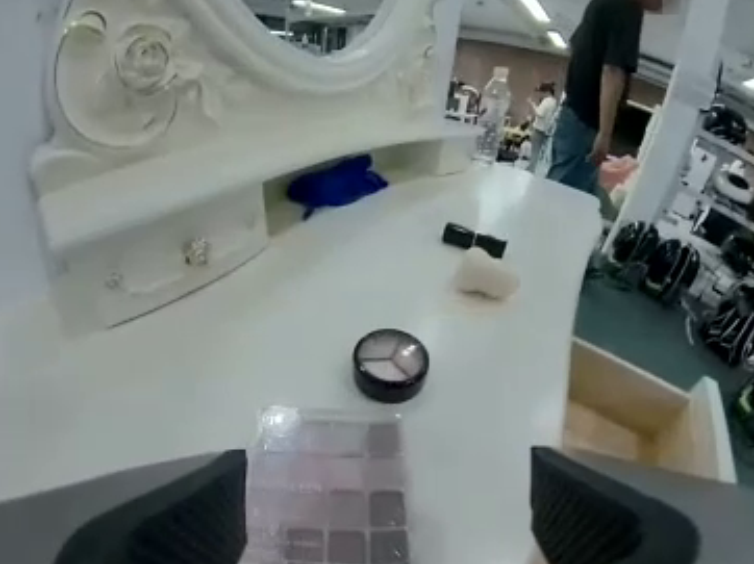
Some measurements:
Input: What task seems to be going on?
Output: The gripper seems to be handling or tidying makeup items on a white vanity table.
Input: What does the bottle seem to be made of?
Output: It seems to be made of clear plastic.
Input: Which is nearer in depth, the round compact at <388, 365> or the black lipstick at <473, 238>?
Output: round compact
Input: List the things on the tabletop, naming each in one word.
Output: Palette, compact, sponge, tube, bottle
Input: Quick check: width of the round compact at <388, 365>, in inches?
Output: 1.8
